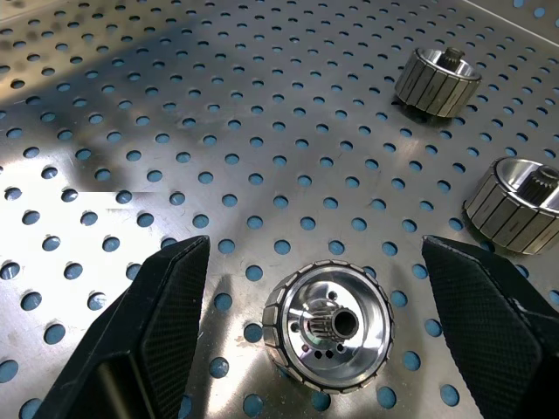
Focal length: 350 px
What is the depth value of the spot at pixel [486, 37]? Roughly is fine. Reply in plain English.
The distance from the camera to the spot at pixel [486, 37] is 9 inches.
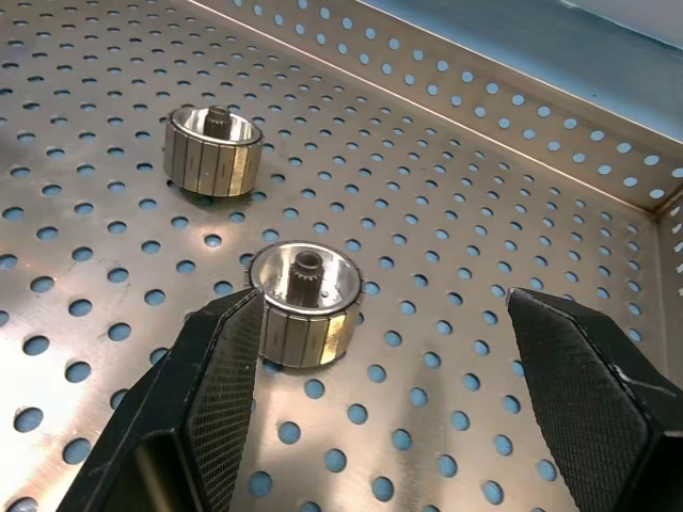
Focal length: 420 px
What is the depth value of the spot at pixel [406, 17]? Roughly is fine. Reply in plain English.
The distance from the camera to the spot at pixel [406, 17] is 13 inches.
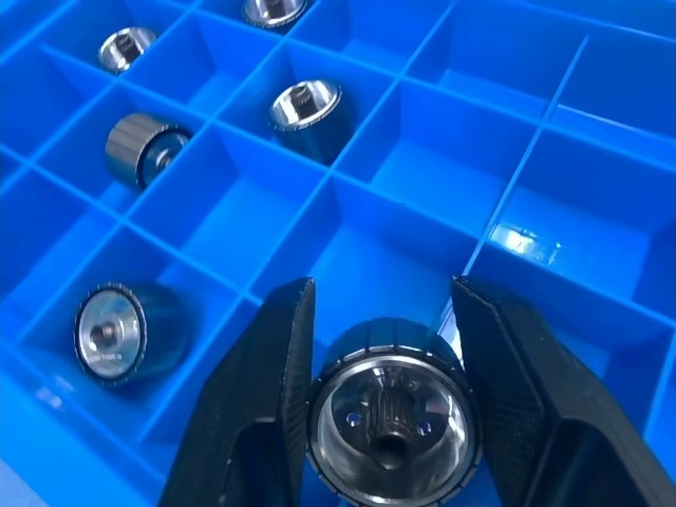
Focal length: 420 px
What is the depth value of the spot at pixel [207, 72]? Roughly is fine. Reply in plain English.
The distance from the camera to the spot at pixel [207, 72] is 8 inches.
